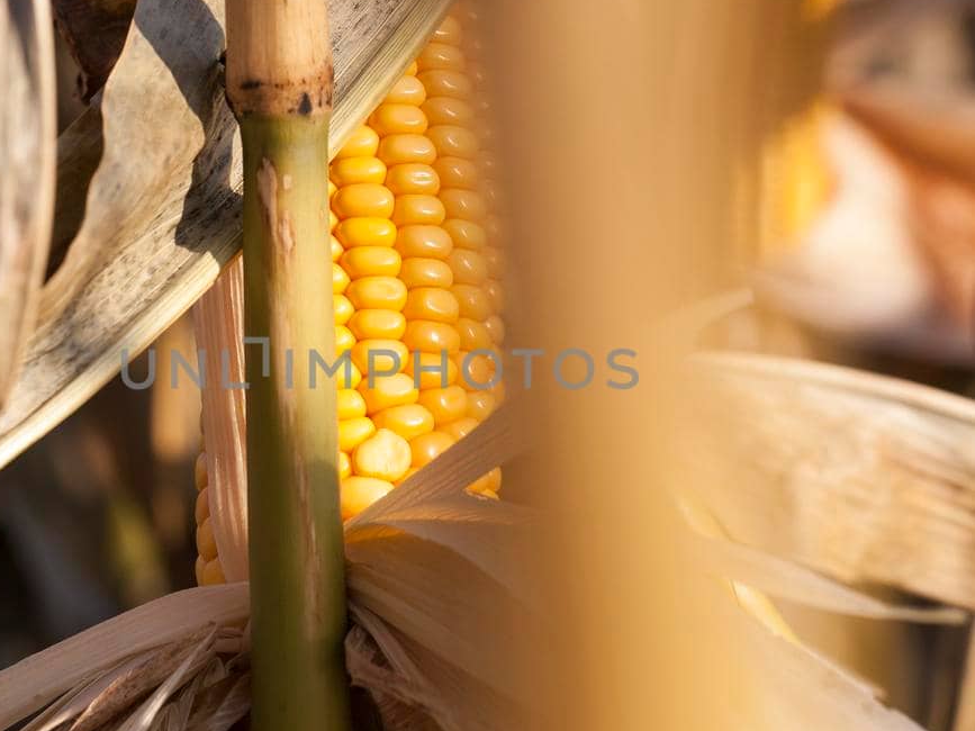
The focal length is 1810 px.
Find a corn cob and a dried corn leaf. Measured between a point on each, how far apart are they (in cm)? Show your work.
Corn cob: at (413, 281), depth ≈ 41.8 cm
Dried corn leaf: at (188, 114), depth ≈ 34.7 cm
Gap in the image plane ≈ 5.3 cm
Depth gap = 41.8 − 34.7 = 7.1 cm
Distance = √(gap in the image plane² + depth gap²) = √(5.3² + 7.1²) = 8.9 cm
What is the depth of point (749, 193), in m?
0.183
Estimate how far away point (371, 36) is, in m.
0.372
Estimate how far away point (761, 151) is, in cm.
18.1
